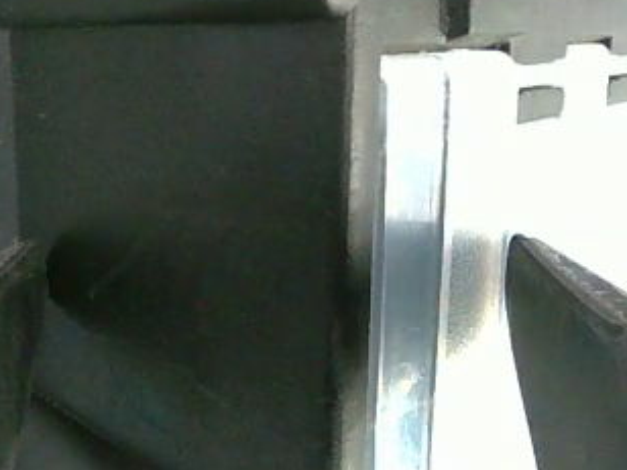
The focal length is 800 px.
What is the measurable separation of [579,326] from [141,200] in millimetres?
71

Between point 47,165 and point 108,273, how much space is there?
2.3cm

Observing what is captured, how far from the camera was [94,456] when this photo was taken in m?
0.152

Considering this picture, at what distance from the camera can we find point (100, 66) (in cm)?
13.2

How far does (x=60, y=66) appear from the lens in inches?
5.40

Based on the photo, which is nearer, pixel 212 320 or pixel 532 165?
pixel 212 320

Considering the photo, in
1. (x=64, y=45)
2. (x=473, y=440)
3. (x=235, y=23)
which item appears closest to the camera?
(x=235, y=23)

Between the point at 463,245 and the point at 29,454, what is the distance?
0.318 ft

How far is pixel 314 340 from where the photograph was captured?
4.78 inches

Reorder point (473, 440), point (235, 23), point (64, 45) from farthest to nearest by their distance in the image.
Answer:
point (473, 440), point (64, 45), point (235, 23)

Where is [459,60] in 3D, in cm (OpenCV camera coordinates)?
(2.3, -2.8, 12.8)

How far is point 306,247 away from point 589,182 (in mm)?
85

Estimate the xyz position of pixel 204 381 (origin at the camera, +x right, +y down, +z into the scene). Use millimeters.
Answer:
(-18, 24, 135)

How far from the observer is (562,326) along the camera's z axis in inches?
4.64

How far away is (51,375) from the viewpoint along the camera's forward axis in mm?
158

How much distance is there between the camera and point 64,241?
147mm

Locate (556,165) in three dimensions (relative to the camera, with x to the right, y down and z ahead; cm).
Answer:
(4.9, -1.4, 16.1)

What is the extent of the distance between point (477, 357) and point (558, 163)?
0.043 meters

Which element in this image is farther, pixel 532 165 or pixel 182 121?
pixel 532 165

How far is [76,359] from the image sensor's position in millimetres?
152

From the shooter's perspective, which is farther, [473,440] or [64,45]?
[473,440]

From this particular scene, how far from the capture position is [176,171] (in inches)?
5.04
